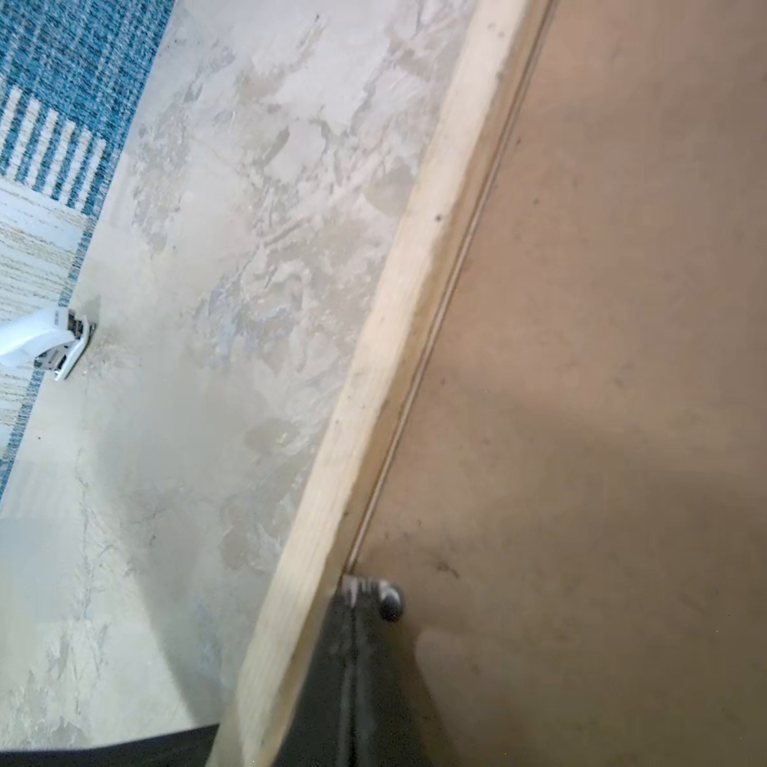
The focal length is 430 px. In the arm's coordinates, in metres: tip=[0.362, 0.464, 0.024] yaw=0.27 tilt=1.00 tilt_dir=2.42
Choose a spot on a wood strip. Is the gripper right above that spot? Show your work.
Wood strip: pixel (475, 126)
Going straight down, the gripper lands at: (372, 617)
Offset right in the picture ≈ 0.039 m
Offset up in the picture ≈ 0.107 m
Picture right, in the arm's axes = (cos(yaw), sin(yaw)) = (cos(0.27), sin(0.27)) = (0.964, 0.267)
Picture up, in the arm's axes = (-sin(yaw), cos(yaw)) = (-0.267, 0.964)
Move = offset right × picture right + offset up × picture up = 0.039 × (0.964, 0.267) + 0.107 × (-0.267, 0.964) = (0.009, 0.114) m
Target = tip + move = (0.362, 0.464) + (0.009, 0.114) = (0.371, 0.578) m
Length of the move = √(0.009² + 0.114²) = 0.114 m
Lined up (within 0.02 m)? 0.114 ≥ 0.02, so no
